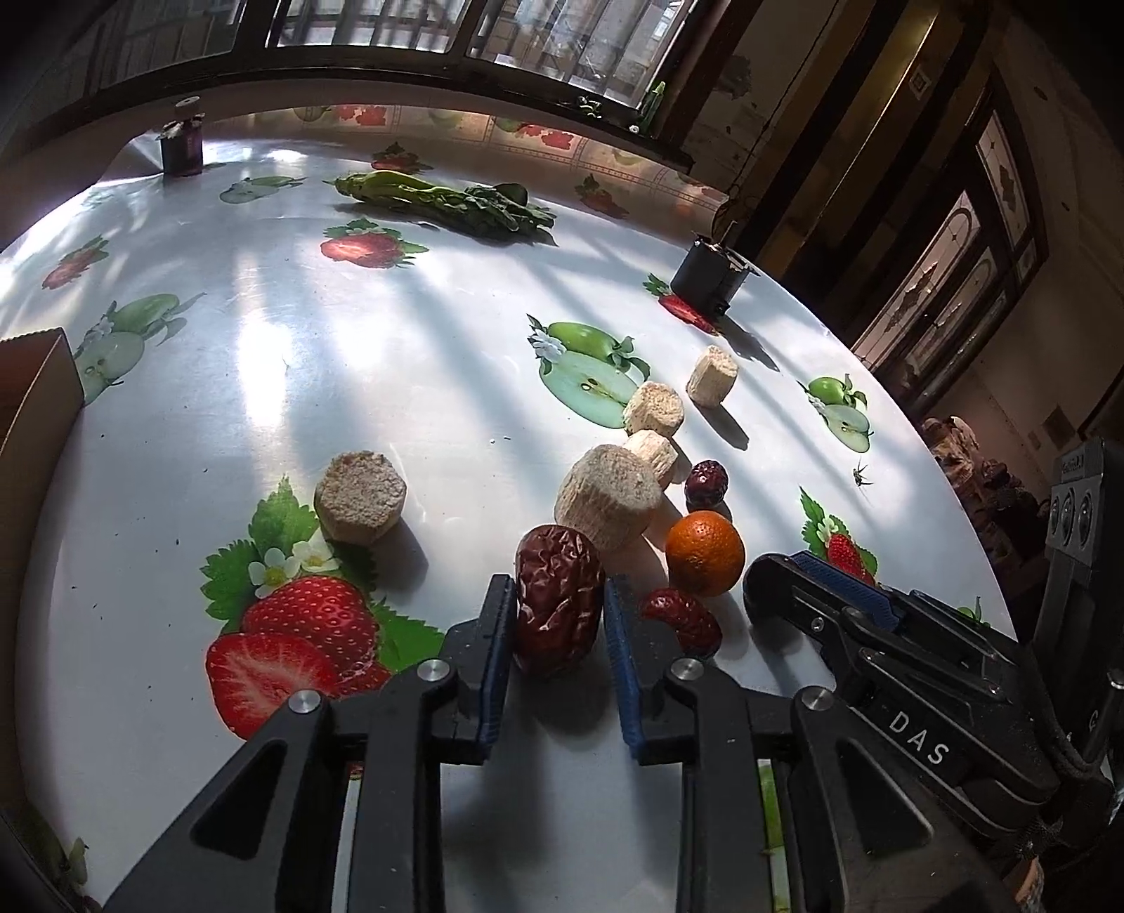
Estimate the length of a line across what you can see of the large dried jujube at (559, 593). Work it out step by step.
Actual span ≈ 4.2 cm
Edge pixels: (558, 672), (560, 526)
Span in the image = sqrt((560 - 558)^2 + (672 - 526)^2) = 146 px
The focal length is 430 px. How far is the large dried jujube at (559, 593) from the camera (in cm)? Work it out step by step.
Distance = focal length * actual span / span in the image = 430 * 4.2 / 146 = 12.4 cm
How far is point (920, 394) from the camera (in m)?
2.35
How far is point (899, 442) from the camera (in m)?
0.30
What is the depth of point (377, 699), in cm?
6.6
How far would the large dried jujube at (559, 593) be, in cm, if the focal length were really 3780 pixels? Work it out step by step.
Distance = focal length * actual span / span in the image = 3780 * 4.2 / 146 = 108.7 cm
